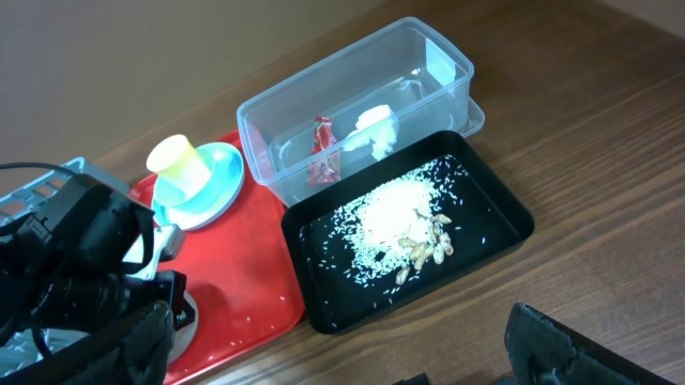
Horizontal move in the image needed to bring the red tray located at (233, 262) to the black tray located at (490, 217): right.
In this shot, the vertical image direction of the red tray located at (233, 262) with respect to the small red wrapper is down.
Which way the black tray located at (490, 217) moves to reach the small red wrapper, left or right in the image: left.
